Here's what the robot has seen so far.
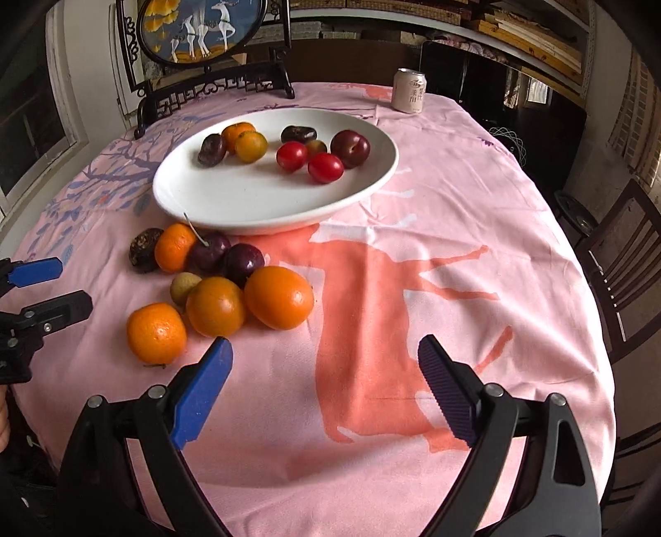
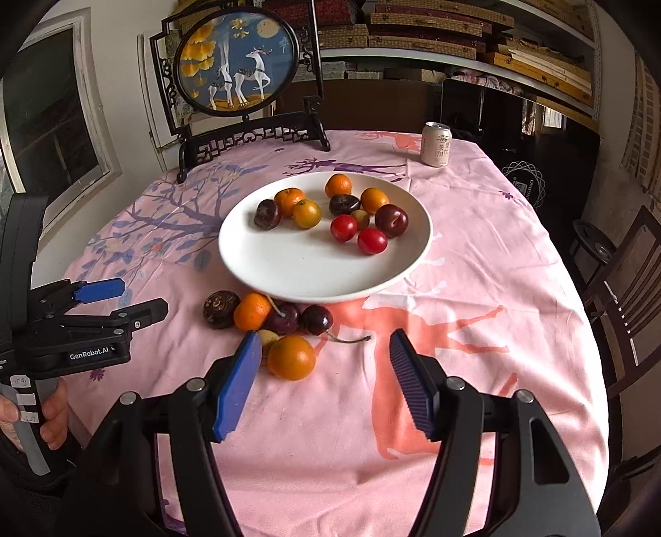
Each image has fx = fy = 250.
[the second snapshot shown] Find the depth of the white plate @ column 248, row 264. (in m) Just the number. 0.278
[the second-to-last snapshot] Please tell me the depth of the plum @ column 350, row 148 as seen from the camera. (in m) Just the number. 0.226
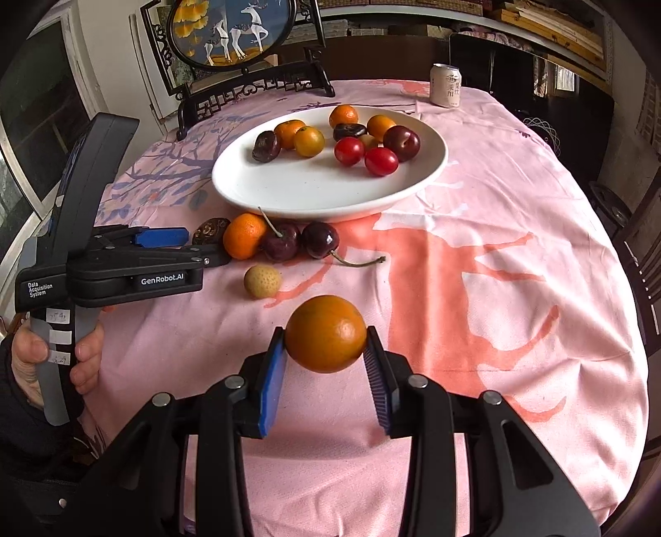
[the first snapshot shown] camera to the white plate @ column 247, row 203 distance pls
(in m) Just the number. 0.215
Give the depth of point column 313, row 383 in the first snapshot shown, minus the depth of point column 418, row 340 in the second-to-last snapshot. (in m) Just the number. -0.079
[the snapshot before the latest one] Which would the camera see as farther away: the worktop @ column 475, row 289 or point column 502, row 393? worktop @ column 475, row 289
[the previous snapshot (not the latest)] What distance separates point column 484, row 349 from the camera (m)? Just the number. 0.190
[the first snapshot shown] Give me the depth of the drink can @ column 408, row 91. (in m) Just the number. 0.374
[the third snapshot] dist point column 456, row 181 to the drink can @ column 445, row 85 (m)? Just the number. 0.304
